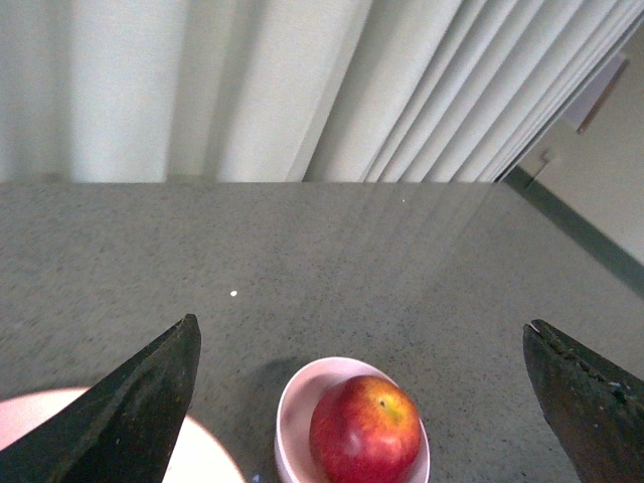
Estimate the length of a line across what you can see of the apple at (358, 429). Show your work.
Actual size ≈ 7.6 cm
Opposite edges: (310, 429), (421, 429)
Size in the image = 421 − 310 = 111 px
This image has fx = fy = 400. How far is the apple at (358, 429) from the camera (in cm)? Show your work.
Depth = focal length × actual size ÷ size in the image = 400 × 7.6 ÷ 111 = 27.4 cm
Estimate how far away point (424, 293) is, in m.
0.522
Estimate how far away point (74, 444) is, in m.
0.061
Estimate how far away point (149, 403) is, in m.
0.076
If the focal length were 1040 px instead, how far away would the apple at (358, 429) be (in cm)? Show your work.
Depth = focal length × actual size ÷ size in the image = 1040 × 7.6 ÷ 111 = 71.2 cm
